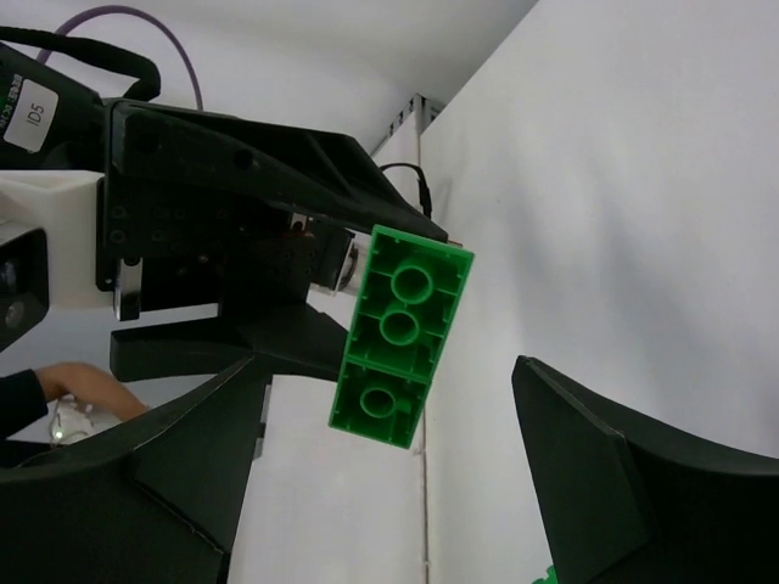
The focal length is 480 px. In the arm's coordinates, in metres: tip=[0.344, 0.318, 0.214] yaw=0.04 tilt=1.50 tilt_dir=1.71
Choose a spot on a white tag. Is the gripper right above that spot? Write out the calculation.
White tag: pixel (28, 116)
Going straight down, the gripper lands at: (737, 467)
Gap right in the image ≈ -0.080 m
Gap up in the image ≈ 0.115 m
Image right, in the arm's axes = (cos(yaw), sin(yaw)) = (cos(0.04), sin(0.04)) = (0.999, 0.040)
Image up, in the arm's axes = (-sin(yaw), cos(yaw)) = (-0.040, 0.999)
Move = gap right · image right + gap up · image up = -0.080 · (0.999, 0.040) + 0.115 · (-0.040, 0.999) = (-0.085, 0.112) m
Target = tip + move = (0.344, 0.318) + (-0.085, 0.112) = (0.259, 0.430) m
Length of the move = √((-0.085)² + 0.112²) = 0.141 m
Lined up (within 0.02 m)? 0.141 ≥ 0.02, so no
